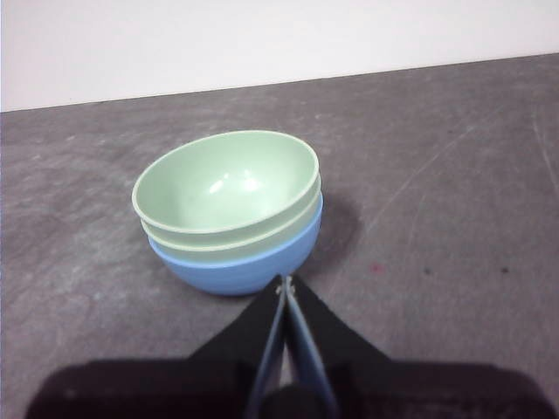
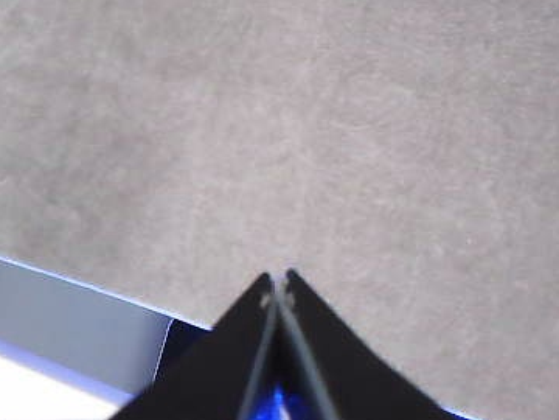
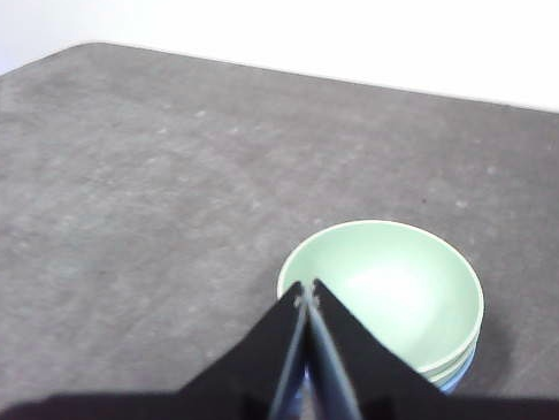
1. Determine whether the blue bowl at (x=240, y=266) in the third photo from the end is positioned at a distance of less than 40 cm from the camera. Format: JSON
{"estimate": true}
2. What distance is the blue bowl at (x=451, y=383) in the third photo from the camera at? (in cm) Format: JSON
{"estimate_cm": 32.9}
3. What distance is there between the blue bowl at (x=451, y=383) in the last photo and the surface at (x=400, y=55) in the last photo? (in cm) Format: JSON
{"estimate_cm": 57.0}
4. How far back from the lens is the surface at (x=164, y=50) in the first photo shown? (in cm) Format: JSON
{"estimate_cm": 75.2}
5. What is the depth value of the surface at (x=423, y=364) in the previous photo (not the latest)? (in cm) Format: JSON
{"estimate_cm": 31.8}
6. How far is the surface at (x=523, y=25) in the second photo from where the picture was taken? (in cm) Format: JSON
{"estimate_cm": 30.9}
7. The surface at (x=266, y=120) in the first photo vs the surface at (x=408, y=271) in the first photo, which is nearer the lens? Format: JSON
{"estimate": "surface at (x=408, y=271) in the first photo"}
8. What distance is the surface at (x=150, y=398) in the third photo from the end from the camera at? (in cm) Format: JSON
{"estimate_cm": 5.3}
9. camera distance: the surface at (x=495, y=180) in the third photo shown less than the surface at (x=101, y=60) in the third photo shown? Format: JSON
{"estimate": true}
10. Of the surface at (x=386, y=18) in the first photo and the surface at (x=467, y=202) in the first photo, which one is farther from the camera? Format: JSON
{"estimate": "surface at (x=386, y=18) in the first photo"}
